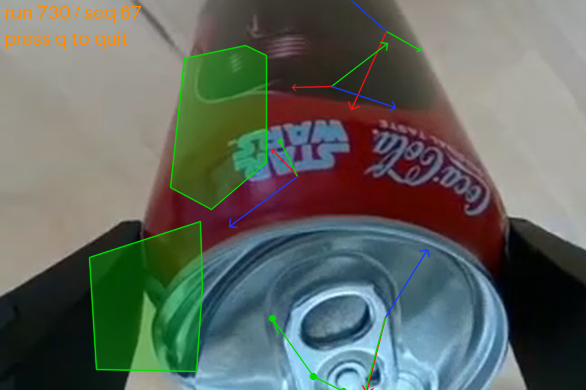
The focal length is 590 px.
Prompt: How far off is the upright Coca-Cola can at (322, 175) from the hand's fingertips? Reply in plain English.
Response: The upright Coca-Cola can at (322, 175) is 3.0 centimeters away.

